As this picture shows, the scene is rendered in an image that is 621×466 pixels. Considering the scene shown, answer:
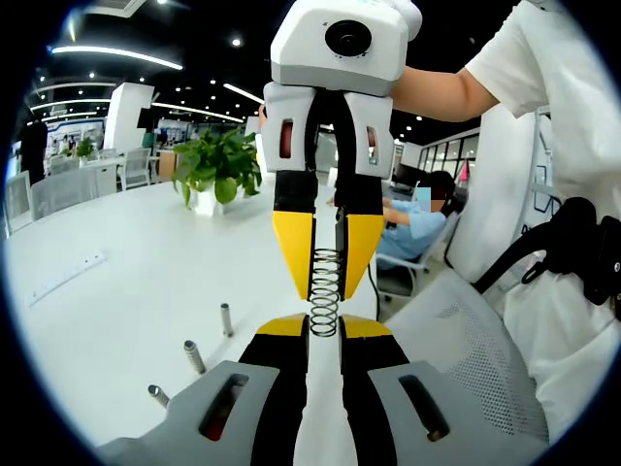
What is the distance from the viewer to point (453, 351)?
171 mm

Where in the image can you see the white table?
(117, 321)

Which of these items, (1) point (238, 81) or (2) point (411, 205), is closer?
(2) point (411, 205)

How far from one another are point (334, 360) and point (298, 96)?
0.981 ft

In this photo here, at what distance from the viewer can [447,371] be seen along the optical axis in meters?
0.159

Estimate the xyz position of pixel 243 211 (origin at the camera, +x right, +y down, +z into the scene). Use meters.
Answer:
(-0.290, -0.063, 0.746)

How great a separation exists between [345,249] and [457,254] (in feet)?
10.437

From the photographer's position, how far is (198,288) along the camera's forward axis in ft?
1.019

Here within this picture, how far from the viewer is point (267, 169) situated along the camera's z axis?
0.100 meters

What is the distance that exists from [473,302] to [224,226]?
62.9cm

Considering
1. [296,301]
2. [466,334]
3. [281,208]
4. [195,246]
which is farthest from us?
[195,246]

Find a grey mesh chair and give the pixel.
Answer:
(466, 331)

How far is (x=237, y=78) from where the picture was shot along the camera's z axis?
12.446 feet

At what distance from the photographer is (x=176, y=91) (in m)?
3.860

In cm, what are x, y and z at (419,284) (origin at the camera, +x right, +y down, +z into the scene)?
(65.0, 37.1, 117.8)

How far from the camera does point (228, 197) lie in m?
0.587

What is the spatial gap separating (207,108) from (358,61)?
23.298ft

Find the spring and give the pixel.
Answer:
[325,277]

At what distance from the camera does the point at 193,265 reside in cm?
36.9

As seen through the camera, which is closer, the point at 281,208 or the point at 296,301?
the point at 281,208
